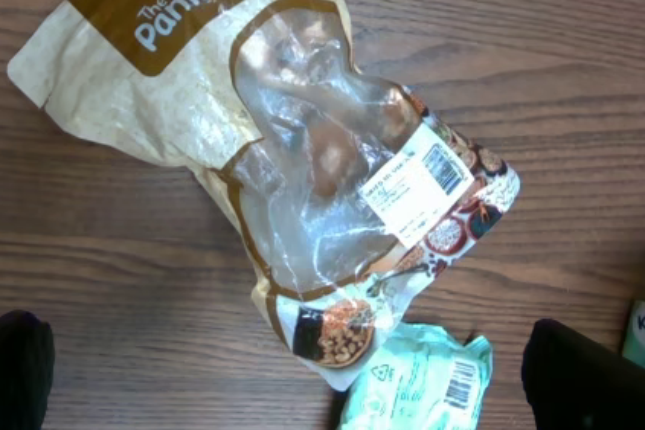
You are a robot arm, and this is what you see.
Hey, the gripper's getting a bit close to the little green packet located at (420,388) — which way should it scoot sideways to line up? right
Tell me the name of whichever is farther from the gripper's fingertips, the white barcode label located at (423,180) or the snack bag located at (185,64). white barcode label
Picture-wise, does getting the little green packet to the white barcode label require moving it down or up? up
